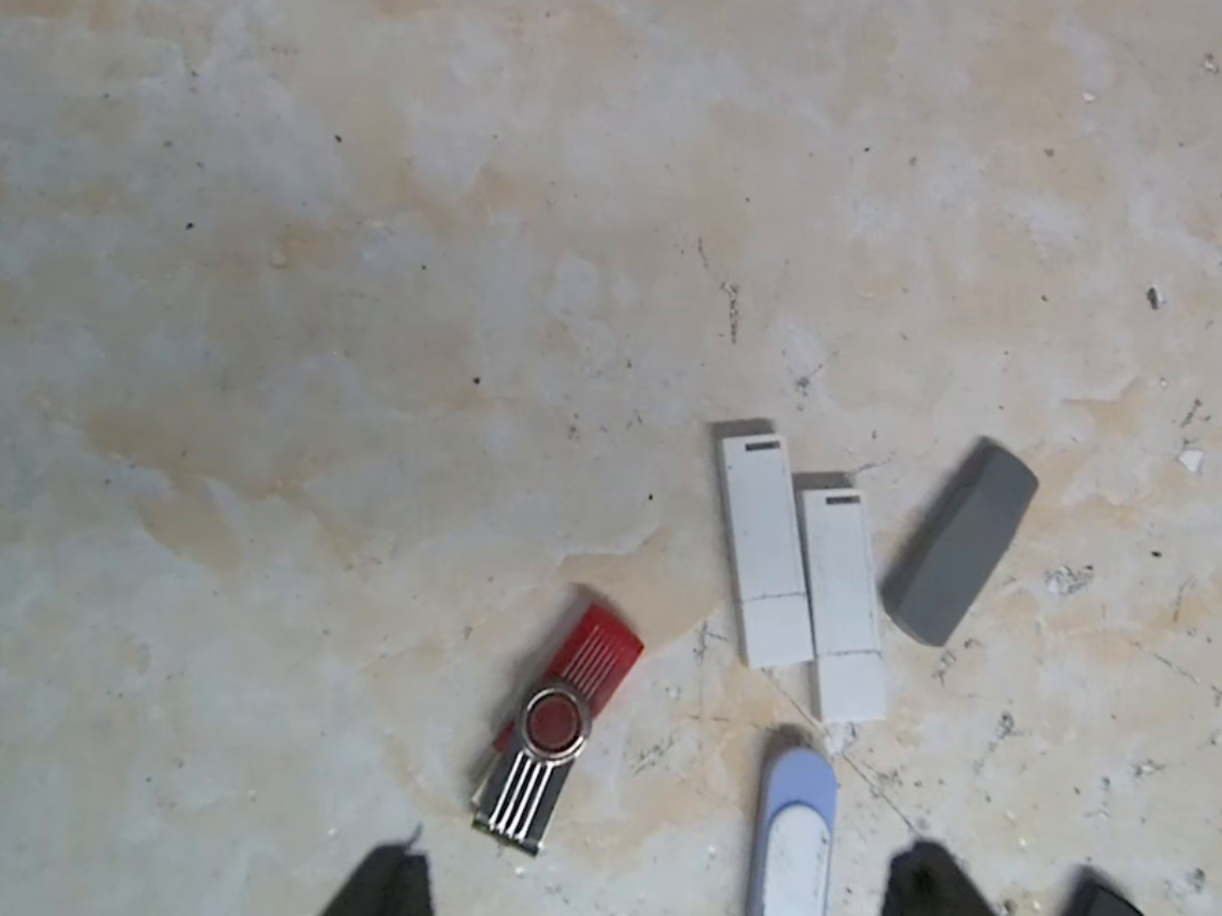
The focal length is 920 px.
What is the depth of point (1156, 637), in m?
0.254
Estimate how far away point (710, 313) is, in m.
0.256
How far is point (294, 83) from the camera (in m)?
0.253
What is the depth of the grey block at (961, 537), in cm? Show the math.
Actual size ≈ 5.5 cm
Edges: (900, 630), (1016, 456)
Apparent size = √((1016 − 900)² + (630 − 456)²) = 209 px
Distance from the camera = focal length × actual size ÷ apparent size = 920 × 5.5 ÷ 209 = 24.2 cm
